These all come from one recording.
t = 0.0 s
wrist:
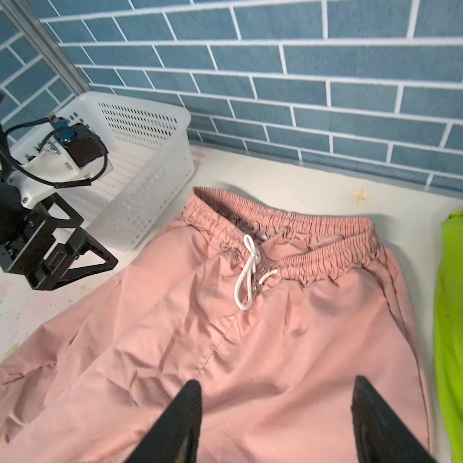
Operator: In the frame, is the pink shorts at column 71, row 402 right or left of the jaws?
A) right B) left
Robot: B
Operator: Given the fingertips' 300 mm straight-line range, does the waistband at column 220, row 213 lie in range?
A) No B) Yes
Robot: A
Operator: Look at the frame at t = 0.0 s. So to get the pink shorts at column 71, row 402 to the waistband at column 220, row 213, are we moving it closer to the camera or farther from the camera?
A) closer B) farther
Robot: B
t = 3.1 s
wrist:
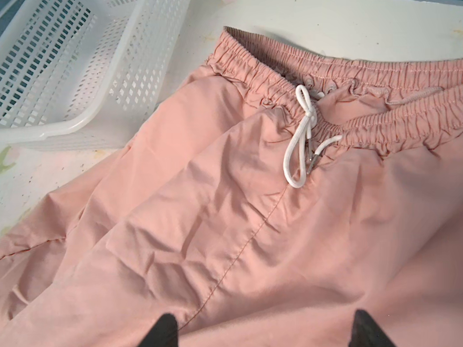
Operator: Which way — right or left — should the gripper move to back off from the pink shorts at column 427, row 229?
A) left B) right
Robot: A
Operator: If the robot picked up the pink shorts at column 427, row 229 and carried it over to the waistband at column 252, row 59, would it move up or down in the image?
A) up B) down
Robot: A
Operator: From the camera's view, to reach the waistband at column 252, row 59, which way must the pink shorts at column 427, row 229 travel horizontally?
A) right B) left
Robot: B
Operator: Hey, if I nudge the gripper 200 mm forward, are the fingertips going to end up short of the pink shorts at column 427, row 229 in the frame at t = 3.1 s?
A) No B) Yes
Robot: A
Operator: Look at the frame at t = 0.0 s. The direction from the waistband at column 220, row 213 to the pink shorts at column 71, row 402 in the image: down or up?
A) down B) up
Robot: A
